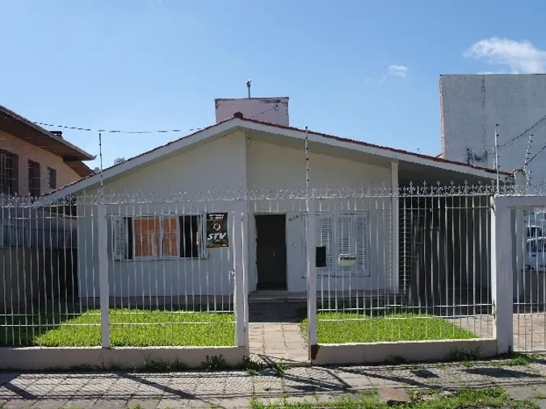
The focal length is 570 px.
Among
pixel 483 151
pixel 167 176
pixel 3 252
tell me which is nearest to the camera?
pixel 3 252

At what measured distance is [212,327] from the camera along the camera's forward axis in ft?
27.3

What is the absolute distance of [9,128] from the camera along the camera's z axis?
15.7 metres

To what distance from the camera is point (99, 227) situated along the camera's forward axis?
724 cm

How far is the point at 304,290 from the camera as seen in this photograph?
529 inches

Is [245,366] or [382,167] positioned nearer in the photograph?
[245,366]

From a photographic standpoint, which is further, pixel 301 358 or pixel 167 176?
pixel 167 176

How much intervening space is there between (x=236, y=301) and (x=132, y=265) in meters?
6.45

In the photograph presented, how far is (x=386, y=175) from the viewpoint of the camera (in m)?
13.5

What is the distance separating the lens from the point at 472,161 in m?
25.3

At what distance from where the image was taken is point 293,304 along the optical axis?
1253 cm

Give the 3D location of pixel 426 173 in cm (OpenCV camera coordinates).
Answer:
(372, -76, 1389)

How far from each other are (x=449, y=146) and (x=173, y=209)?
16.2 metres

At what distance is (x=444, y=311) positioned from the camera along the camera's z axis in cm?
1069

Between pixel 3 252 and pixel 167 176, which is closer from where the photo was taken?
pixel 3 252

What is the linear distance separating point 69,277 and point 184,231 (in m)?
3.05

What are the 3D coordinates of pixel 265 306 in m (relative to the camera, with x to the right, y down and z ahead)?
(-0.17, 2.20, 12.42)

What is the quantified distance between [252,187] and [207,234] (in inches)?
247

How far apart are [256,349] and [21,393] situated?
3.07 meters

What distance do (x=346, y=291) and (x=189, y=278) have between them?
3.47 m

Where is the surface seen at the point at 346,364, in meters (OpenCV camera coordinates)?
(0.92, 1.99, 7.14)

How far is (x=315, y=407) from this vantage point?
5.73 m

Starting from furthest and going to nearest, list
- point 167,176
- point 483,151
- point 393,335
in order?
point 483,151, point 167,176, point 393,335
